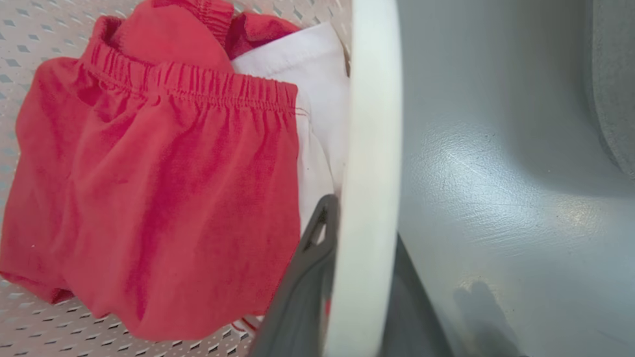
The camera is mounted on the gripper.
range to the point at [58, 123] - 198 millimeters.
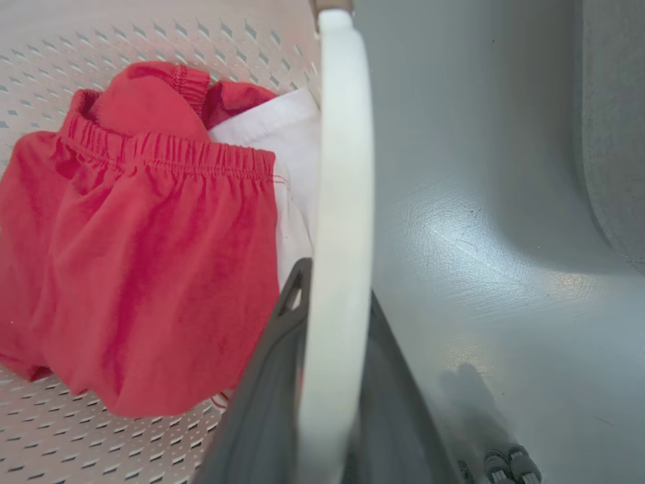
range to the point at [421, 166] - 330 millimeters.
